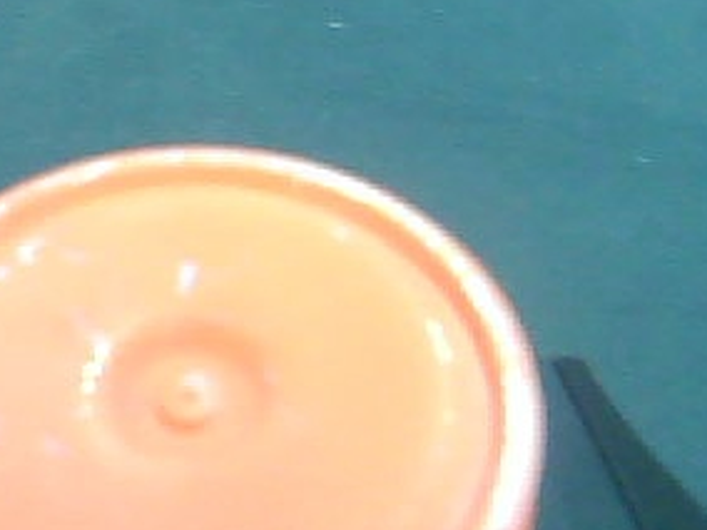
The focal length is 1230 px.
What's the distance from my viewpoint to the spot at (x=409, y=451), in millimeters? 88 millimeters
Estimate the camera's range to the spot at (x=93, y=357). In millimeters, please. 90 millimeters
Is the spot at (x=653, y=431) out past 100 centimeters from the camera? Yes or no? no
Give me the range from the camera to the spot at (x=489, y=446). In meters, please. 0.087 meters
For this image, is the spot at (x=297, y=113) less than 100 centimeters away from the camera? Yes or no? yes
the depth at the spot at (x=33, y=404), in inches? 3.4 inches
